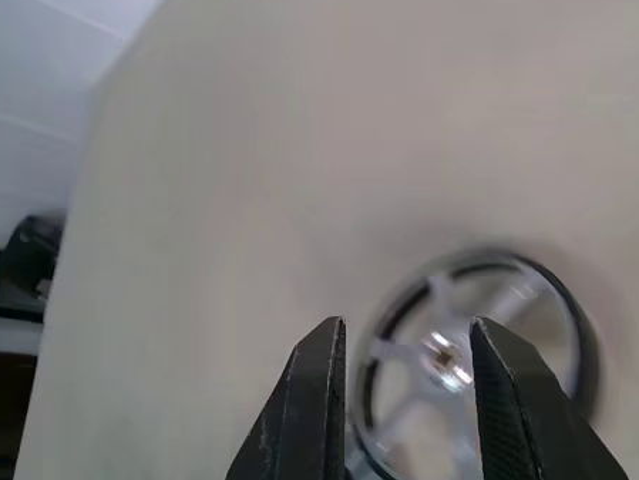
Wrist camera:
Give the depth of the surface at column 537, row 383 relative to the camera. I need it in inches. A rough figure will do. 3
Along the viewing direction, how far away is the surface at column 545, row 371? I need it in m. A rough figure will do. 0.08
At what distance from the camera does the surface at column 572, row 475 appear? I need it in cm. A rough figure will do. 7
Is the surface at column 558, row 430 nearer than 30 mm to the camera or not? No
